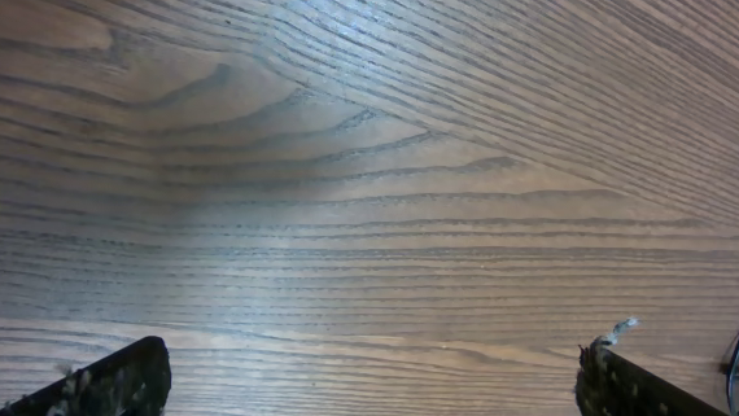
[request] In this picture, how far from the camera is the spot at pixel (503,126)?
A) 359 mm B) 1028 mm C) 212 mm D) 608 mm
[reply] C
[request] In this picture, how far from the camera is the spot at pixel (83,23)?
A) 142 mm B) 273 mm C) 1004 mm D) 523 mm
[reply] A
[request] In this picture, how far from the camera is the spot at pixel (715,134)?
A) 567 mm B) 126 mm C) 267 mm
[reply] C
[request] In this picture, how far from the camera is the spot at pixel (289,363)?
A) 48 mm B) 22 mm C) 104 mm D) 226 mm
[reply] D
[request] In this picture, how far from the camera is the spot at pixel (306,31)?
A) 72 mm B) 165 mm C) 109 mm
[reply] B
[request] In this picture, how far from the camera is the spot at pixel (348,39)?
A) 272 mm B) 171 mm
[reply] B
